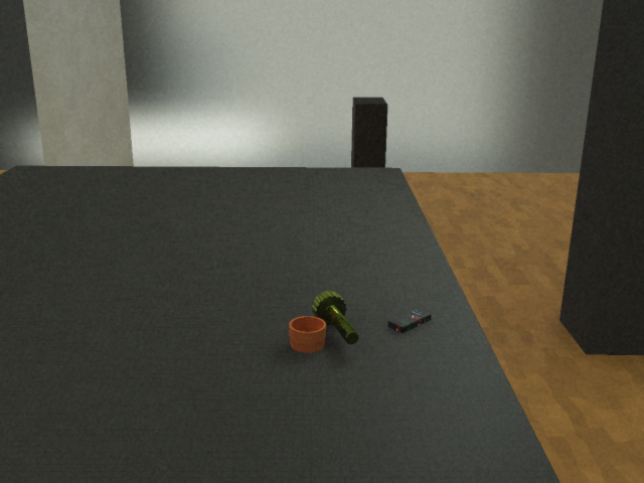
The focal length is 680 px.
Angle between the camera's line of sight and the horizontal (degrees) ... 20°
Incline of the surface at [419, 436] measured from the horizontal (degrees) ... 0°
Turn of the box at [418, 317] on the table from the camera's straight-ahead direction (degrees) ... 47°
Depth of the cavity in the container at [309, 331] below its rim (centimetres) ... 2cm
